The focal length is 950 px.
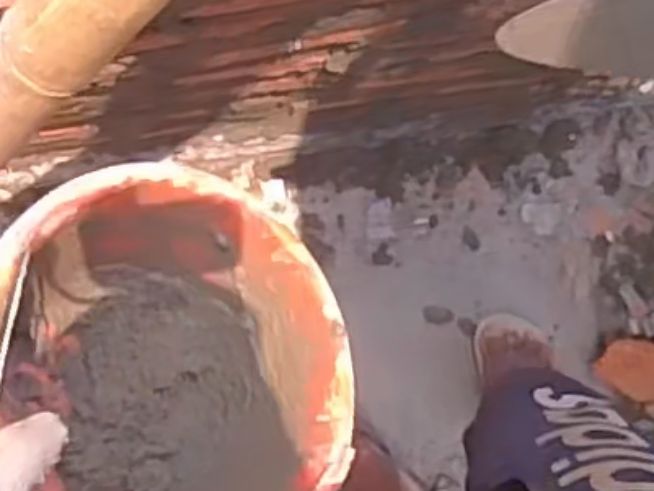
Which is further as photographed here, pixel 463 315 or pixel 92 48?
pixel 463 315

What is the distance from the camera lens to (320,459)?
57.1 cm

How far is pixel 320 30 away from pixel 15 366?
0.379m

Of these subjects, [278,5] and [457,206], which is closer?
[278,5]

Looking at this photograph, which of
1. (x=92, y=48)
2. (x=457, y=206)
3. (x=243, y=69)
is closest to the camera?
(x=92, y=48)

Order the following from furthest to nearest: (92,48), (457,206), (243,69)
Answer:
(457,206)
(243,69)
(92,48)

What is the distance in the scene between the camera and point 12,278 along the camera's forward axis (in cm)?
47.8

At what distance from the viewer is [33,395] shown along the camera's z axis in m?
0.635

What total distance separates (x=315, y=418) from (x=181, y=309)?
0.415ft

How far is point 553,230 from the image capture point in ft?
4.162

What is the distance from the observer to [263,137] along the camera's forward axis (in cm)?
120.8

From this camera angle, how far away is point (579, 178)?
1.288 m

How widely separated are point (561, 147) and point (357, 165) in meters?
0.267

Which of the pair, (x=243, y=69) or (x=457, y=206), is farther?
(x=457, y=206)

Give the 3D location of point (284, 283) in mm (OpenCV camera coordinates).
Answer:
(-29, 25, 623)

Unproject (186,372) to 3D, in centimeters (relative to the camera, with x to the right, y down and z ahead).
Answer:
(-9.9, 8.9, 65.6)

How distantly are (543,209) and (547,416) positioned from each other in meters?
0.589

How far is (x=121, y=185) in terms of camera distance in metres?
0.555

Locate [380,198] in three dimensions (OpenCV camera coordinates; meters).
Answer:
(0.070, -0.064, 1.295)

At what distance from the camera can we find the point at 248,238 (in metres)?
0.617

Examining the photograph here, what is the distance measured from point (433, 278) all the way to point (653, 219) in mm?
290

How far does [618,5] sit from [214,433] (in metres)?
0.374

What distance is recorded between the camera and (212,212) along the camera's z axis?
0.598 meters
